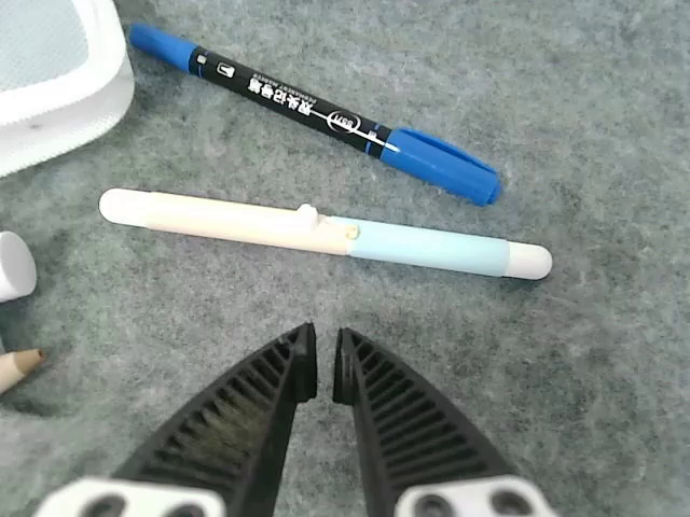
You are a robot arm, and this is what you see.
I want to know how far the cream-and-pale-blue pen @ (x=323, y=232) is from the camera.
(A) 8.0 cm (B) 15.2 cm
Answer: (B) 15.2 cm
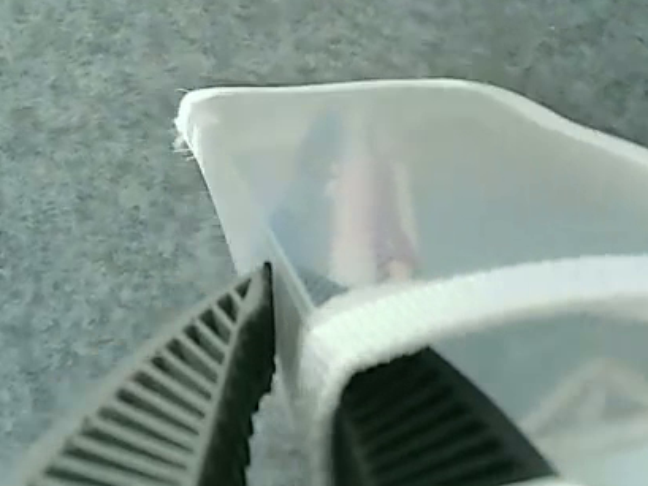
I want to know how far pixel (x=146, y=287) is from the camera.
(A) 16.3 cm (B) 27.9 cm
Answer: (B) 27.9 cm
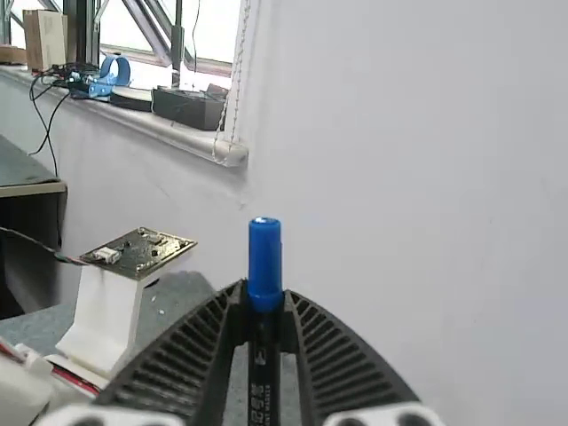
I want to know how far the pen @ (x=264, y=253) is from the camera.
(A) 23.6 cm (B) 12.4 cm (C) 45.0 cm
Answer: (B) 12.4 cm
